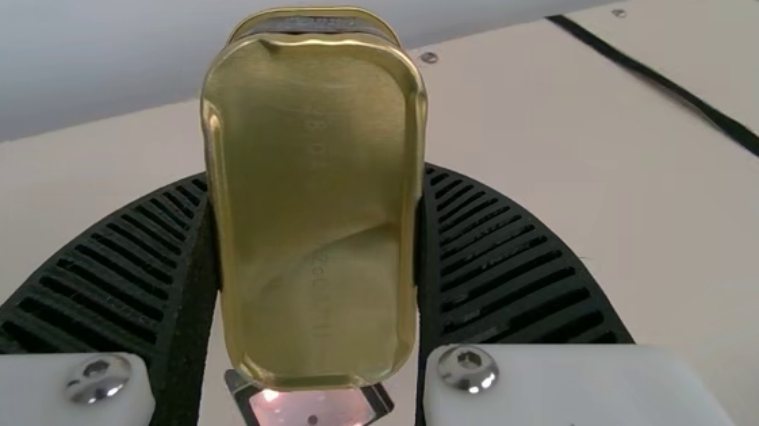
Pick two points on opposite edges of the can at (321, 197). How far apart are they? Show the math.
Actual size ≈ 4.5 cm
Opposite edges: (211, 201), (419, 195)
Size in the image = √((419 − 211)² + (201 − 195)²) = 208 px
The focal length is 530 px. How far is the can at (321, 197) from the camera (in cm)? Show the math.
Distance = focal length × actual size ÷ size in the image = 530 × 4.5 ÷ 208 = 11.5 cm
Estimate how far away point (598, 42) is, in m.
0.50
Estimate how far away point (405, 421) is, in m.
0.23
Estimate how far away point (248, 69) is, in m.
0.10
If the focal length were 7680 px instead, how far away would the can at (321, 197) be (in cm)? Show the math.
Distance = focal length × actual size ÷ size in the image = 7680 × 4.5 ÷ 208 = 166.2 cm
